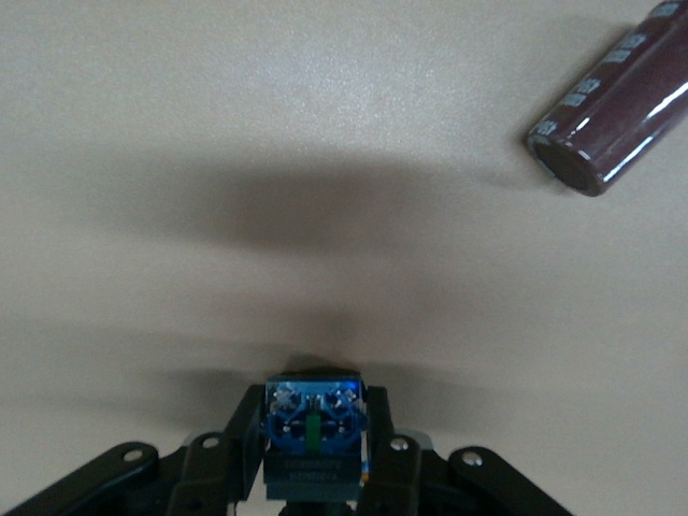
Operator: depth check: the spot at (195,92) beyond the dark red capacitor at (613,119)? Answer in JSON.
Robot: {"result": true}
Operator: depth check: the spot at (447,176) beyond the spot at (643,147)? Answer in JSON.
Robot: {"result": true}
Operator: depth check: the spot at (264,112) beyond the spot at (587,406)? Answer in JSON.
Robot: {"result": false}
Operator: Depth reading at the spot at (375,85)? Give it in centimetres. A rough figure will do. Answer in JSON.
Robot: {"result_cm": 14}
